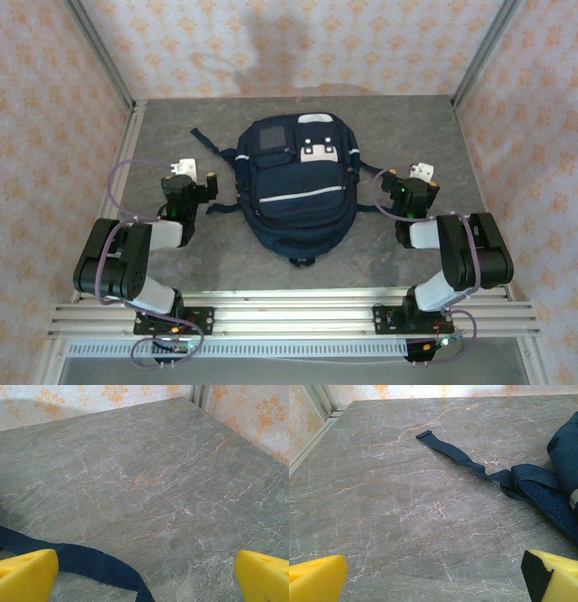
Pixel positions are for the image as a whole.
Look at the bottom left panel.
### Is the dark strap at (x=90, y=563) to the gripper's left or to its right?
Left

### What forward advance puts the fingertips level with the dark strap at (x=90, y=563)?
About 4.4 centimetres

